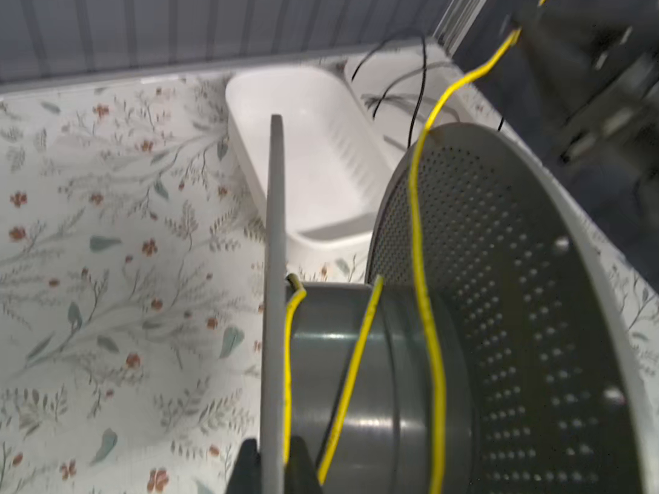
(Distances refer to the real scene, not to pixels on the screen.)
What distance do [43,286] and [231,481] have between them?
0.367 meters

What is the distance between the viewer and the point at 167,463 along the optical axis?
323mm

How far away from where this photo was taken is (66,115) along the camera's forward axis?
44.5cm

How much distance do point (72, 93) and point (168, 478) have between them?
16.75 inches

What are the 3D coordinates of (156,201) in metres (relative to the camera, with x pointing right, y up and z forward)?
(-0.194, 0.047, 0.431)

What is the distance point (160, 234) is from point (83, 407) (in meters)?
0.169

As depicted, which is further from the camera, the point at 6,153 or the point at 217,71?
the point at 217,71

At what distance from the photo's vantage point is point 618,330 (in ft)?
0.303

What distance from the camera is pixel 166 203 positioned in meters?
0.434

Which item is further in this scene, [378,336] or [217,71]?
[217,71]

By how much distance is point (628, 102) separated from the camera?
0.805 ft

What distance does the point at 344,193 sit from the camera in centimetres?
52.3

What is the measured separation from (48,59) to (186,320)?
0.376 metres

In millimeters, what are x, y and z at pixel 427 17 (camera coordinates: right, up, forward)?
(177, 402, 780)

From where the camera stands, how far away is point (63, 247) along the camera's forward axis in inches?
14.63

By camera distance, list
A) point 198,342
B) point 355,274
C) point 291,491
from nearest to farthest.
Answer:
point 291,491
point 198,342
point 355,274

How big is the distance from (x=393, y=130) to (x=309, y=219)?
0.705 feet

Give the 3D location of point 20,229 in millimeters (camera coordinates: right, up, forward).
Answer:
(-307, 16, 365)

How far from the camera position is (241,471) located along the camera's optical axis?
0.082 m

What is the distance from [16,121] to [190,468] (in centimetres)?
40.1

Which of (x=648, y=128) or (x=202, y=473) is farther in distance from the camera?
(x=202, y=473)

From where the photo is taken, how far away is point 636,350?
557 mm

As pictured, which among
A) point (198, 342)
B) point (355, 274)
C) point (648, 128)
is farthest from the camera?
point (355, 274)
